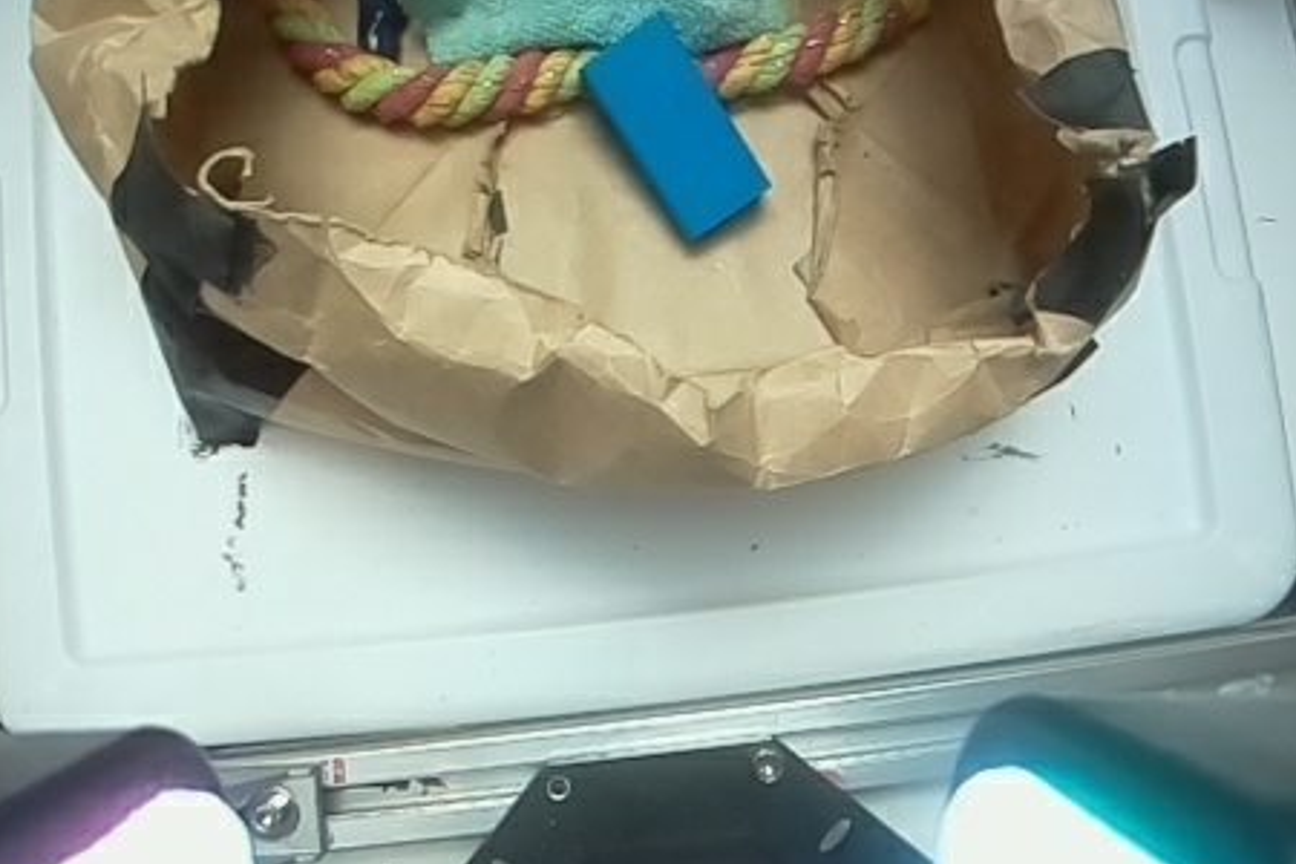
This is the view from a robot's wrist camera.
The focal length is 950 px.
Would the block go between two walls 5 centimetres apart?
yes
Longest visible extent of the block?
6.4 centimetres
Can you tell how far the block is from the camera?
28.6 centimetres
